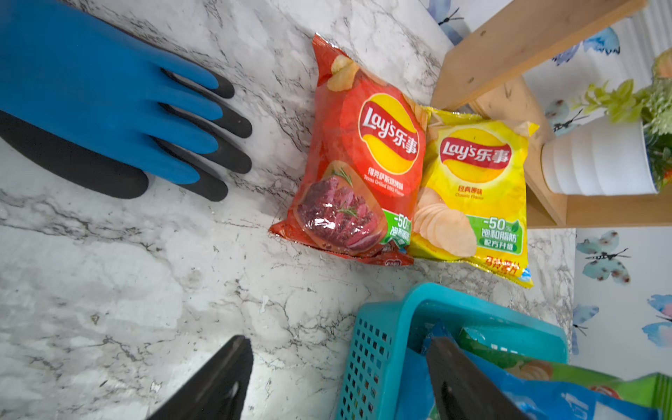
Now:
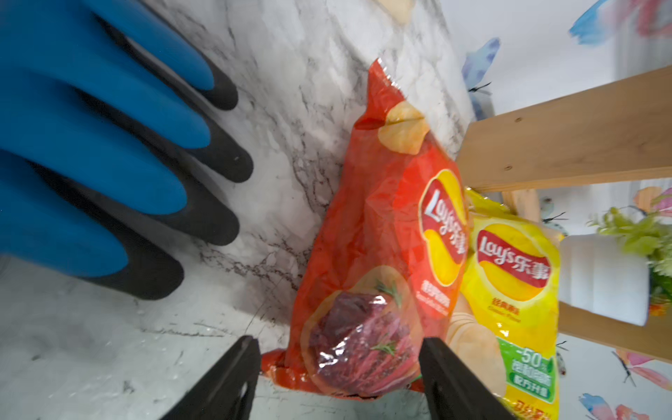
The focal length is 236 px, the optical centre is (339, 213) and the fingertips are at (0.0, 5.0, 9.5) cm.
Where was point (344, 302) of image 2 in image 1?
[315, 186]
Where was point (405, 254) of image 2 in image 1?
[349, 152]
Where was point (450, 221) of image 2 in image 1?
[391, 128]
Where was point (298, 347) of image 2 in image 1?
[292, 215]
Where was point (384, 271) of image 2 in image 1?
[335, 164]
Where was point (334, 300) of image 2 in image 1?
[309, 187]
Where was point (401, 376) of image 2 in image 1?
[369, 233]
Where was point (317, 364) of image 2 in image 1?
[302, 219]
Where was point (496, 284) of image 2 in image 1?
[460, 175]
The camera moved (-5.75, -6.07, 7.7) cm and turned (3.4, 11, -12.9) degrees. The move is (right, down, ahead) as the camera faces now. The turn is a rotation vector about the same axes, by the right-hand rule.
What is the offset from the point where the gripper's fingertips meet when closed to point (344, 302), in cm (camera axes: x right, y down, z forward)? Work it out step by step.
In image 1: (315, 186)
Lens distortion: small, but non-square pixels can throw off triangulation
Depth: about 12.0 cm
Right of the camera: about 0.3 cm
Down from the camera: about 4.2 cm
Offset = (right, down, depth) - fingertips = (0.3, 4.2, 12.0) - (0.0, 5.0, 9.5) = (0.3, -0.8, 2.5) cm
Would closing now pinch that exact spot? no
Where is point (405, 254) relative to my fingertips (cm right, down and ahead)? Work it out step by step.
In image 1: (349, 152)
Lens distortion: small
With the camera's turn undone = (349, 152) rotated by (-3.4, -11, 12.9) degrees = (316, 165)
Parallax in x = 316 - 405 = -89 px
Pixels from centre = 316 - 339 = -23 px
Depth = (focal length * move right - pixels from centre * move ahead) / parallax = (236 * (-5.75) - (-23) * 7.7) / (-89) = (-1357 - (-177.1)) / (-89) = -1179.9 / (-89) = 13.3 cm
Right of the camera = (x - centre x) * depth / focal length = (405 - 339) * 13.3 / 236 = 3.7 cm
Down from the camera = (y - centre y) * depth / focal length = (254 - 213) * 13.3 / 236 = 2.3 cm
Offset = (right, down, depth) - fingertips = (3.7, 2.3, 13.3) - (0.0, 5.0, 9.5) = (3.7, -2.7, 3.8) cm
Would closing now pinch that exact spot? no
